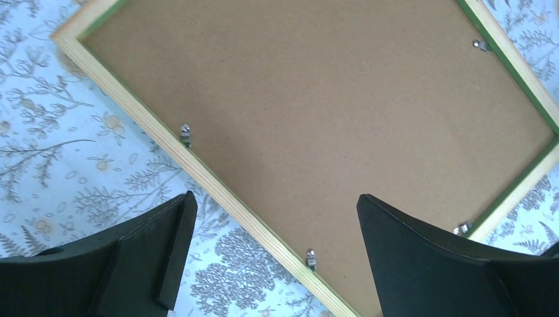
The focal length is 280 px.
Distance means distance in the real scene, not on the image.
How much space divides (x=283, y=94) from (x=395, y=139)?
0.415ft

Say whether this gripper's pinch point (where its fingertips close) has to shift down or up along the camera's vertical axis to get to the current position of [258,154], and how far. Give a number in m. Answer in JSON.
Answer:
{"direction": "up", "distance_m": 0.026}

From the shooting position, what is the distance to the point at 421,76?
0.30 meters

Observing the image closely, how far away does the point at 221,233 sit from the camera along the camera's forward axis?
0.945 ft

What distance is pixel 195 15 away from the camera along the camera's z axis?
0.26m

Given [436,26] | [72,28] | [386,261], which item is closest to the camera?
[386,261]

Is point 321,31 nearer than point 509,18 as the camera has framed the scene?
Yes

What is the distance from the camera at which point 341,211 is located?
0.977 feet

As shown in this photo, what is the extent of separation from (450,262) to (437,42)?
300 mm

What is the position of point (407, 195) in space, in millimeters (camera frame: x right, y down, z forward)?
(139, 37, 308)

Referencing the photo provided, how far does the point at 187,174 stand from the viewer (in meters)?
0.28

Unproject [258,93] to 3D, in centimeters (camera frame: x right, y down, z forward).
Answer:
(-2.2, -6.6, 27.4)

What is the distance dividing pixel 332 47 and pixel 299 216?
0.567 ft

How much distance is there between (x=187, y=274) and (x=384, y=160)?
0.23 meters

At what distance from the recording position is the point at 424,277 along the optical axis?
0.08m

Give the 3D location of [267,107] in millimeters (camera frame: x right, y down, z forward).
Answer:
(-13, -52, 276)

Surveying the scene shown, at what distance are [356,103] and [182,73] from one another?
0.17m

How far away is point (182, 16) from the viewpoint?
0.26 metres

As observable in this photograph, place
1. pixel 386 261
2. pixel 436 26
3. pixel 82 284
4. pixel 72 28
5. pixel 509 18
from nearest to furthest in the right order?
pixel 82 284 < pixel 386 261 < pixel 72 28 < pixel 436 26 < pixel 509 18

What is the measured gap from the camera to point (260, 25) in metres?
0.27

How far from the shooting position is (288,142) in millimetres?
281

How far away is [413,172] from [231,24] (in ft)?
0.79

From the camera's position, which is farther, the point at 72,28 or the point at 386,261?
the point at 72,28

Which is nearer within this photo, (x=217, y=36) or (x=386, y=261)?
(x=386, y=261)

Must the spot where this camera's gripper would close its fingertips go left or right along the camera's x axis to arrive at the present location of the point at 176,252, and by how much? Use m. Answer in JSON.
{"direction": "left", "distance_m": 0.042}

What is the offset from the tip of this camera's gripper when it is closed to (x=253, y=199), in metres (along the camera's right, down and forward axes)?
(-0.025, 0.019, 0.133)

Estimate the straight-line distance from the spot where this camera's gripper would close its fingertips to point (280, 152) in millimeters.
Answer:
135
